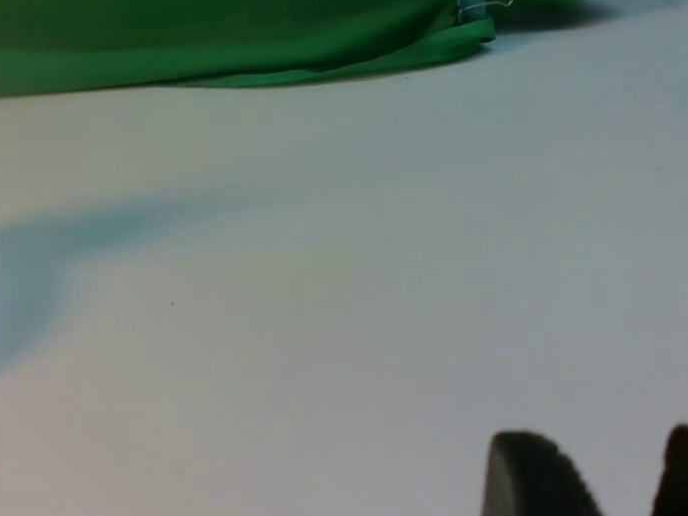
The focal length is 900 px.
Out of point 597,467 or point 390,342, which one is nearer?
point 597,467

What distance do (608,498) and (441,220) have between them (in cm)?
19.4

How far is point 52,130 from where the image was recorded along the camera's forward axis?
1.946 feet

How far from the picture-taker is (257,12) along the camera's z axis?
636 millimetres

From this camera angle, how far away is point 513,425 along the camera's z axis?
1.145 feet

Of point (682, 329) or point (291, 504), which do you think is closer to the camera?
point (291, 504)

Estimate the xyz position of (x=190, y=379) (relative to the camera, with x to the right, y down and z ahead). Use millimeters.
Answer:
(-65, 51, 377)

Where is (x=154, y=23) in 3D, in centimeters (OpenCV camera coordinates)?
(-13.3, -16.5, 63.0)

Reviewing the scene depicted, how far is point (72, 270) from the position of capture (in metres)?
0.45

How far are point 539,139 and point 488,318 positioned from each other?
183 mm

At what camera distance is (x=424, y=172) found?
52.3 centimetres

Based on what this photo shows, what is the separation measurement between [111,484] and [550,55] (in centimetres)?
46.9

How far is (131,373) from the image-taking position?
1.249 ft

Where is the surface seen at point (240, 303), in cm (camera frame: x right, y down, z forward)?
(-4.9, 2.1, 42.2)

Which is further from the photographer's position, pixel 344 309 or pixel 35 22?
pixel 35 22

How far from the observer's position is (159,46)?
639mm

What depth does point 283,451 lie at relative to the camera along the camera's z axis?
0.34m

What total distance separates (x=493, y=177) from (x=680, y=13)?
30.7 centimetres

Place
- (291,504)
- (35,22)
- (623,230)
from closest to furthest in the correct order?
1. (291,504)
2. (623,230)
3. (35,22)

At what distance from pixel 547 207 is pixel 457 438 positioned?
0.595 feet

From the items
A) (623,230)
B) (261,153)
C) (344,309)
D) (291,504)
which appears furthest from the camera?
(261,153)

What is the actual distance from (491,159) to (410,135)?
5.7cm

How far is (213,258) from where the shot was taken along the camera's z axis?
454 mm
